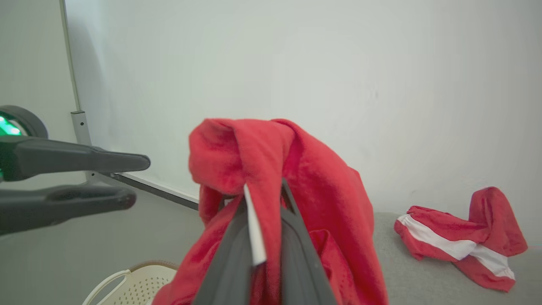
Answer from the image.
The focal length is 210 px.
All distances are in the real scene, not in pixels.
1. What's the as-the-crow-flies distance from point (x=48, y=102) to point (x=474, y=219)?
Straight line: 122.3 centimeters.
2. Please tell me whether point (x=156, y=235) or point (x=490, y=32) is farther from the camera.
Point (x=156, y=235) is deeper.
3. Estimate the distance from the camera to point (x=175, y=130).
Point (x=175, y=130) sits about 80.8 centimeters away.
